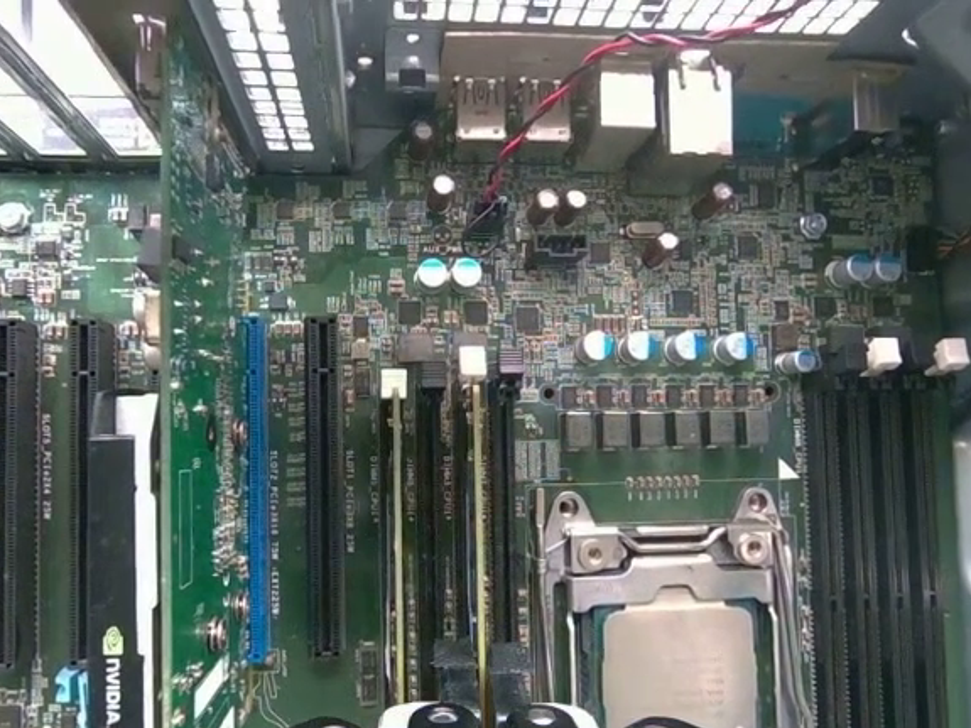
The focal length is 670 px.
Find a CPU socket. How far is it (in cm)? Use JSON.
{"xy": [676, 642], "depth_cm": 18.3}
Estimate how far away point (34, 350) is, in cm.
17.7
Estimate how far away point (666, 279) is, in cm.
19.5
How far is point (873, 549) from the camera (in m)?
0.194
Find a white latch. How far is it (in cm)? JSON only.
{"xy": [473, 358], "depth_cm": 17.0}
